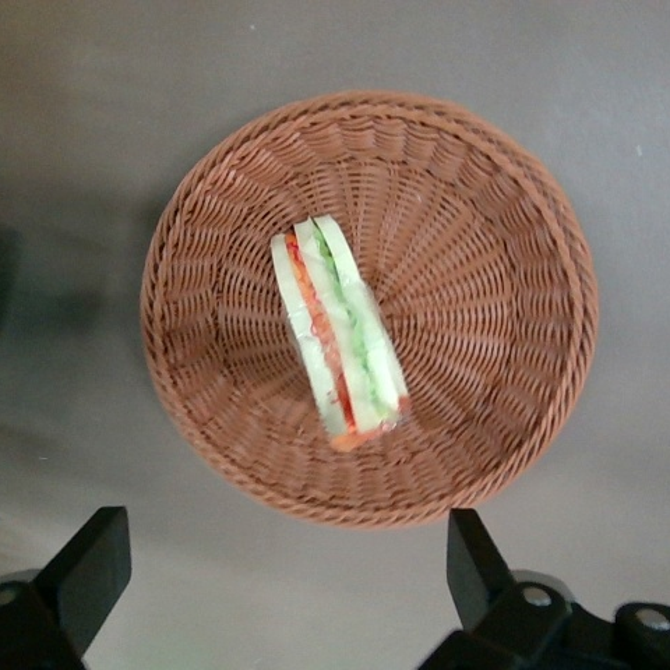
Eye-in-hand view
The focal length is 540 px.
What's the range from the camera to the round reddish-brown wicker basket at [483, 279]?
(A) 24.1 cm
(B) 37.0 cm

B

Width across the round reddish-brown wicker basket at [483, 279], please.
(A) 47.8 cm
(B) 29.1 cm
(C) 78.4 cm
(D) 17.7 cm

B

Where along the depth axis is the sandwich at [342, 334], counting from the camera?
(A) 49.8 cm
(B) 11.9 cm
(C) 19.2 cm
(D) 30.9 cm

D

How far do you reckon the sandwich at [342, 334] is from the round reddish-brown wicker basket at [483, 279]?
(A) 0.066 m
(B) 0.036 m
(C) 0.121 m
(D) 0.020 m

C

